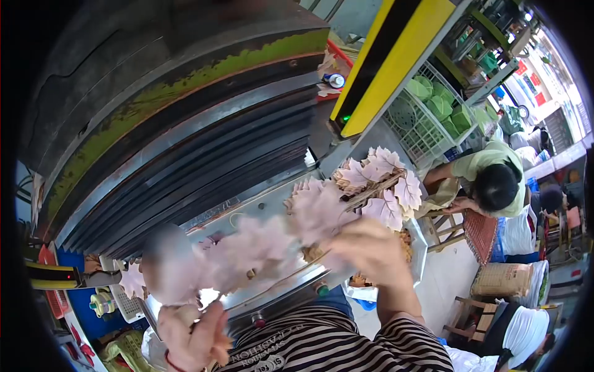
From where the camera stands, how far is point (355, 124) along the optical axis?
17.8 cm

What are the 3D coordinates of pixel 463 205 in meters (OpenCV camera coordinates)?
(0.728, 0.067, 0.667)

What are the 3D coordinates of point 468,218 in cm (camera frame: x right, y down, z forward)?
(76.2, 13.1, 65.6)

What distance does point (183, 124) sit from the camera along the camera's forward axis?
144 mm

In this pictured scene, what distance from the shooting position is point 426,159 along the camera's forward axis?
0.65 meters

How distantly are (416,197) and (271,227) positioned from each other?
32.3cm

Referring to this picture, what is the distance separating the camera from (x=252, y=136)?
21.9 cm

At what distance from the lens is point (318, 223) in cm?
24.7

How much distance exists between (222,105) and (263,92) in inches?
1.67

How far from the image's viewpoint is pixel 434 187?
0.85 meters

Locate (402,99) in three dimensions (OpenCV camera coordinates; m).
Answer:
(0.355, -0.338, 0.588)

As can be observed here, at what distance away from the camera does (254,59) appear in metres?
0.13

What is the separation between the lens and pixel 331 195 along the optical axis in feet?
0.85

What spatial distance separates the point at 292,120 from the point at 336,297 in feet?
1.40

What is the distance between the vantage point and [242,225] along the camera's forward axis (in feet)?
0.76

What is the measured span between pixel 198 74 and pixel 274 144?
6.36 inches
